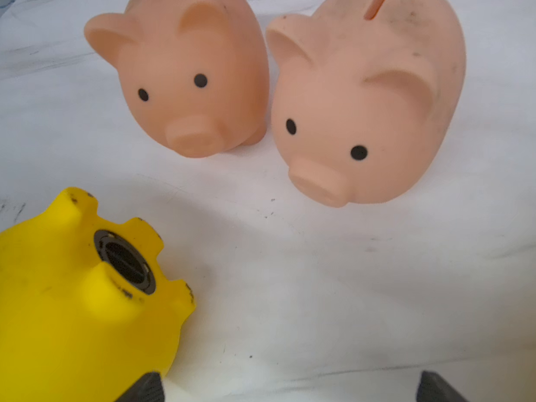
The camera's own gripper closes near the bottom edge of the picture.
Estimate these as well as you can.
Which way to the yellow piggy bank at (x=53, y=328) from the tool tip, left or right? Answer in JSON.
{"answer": "left"}
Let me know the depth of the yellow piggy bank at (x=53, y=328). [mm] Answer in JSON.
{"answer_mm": 117}
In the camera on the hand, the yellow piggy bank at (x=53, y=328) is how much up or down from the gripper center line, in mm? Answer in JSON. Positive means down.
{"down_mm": -1}
